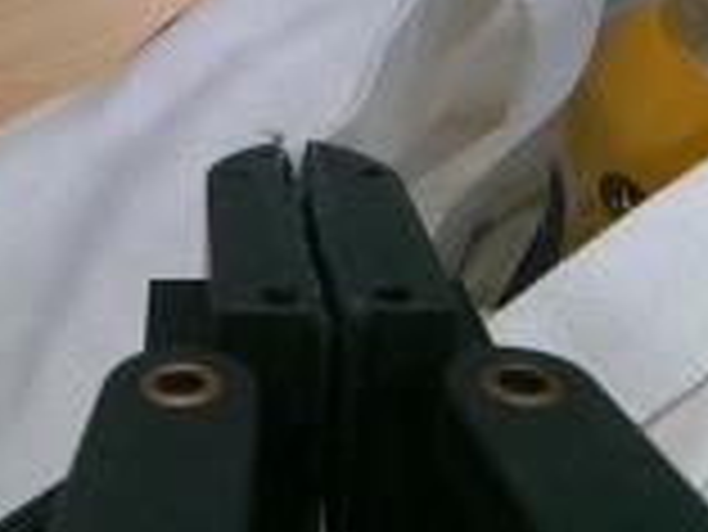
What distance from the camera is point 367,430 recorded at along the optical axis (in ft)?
0.270

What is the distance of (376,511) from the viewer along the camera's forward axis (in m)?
0.084

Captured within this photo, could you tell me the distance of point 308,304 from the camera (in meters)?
0.084

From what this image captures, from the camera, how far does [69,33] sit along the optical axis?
0.371 metres

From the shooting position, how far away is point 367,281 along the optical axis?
8.5cm

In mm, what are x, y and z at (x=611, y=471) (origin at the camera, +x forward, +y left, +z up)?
(66, -16, -13)

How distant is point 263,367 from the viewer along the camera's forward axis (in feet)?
0.272

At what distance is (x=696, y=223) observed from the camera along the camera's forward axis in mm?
140

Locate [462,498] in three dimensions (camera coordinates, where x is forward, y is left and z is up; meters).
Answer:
(0.072, -0.007, -0.016)

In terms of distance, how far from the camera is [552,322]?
13.4cm

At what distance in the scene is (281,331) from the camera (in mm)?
82
